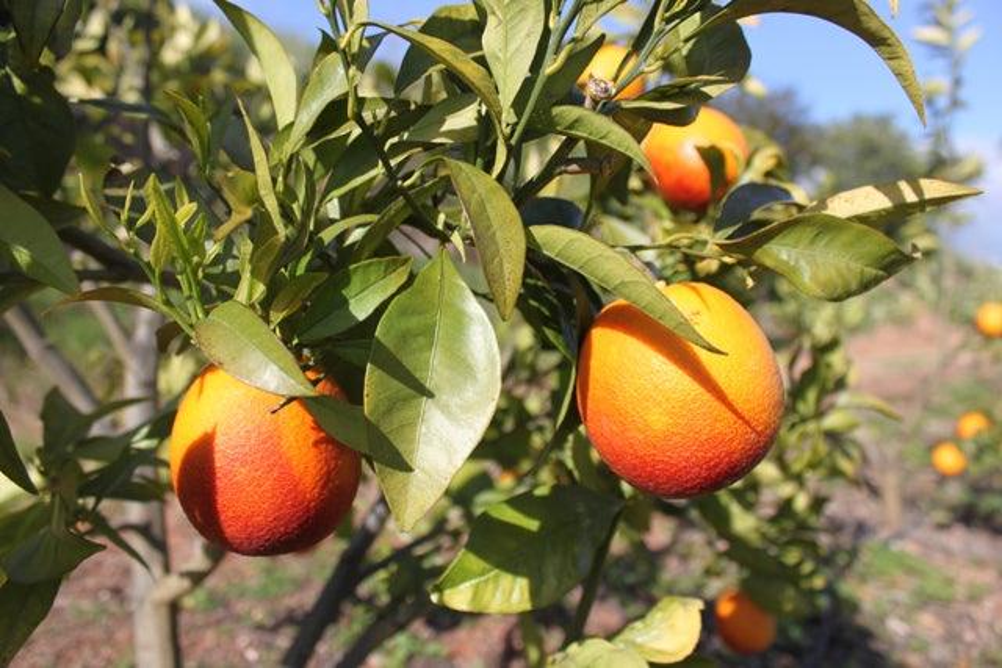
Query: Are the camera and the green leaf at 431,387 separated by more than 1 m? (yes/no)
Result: no
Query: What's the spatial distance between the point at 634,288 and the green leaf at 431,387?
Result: 0.07 m or so.
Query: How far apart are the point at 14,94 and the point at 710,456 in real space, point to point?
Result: Somewhere around 0.32 m.
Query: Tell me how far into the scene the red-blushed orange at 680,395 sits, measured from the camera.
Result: 0.48 m.
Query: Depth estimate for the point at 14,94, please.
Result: Estimated at 0.56 m.
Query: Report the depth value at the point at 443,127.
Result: Looks like 0.48 m.
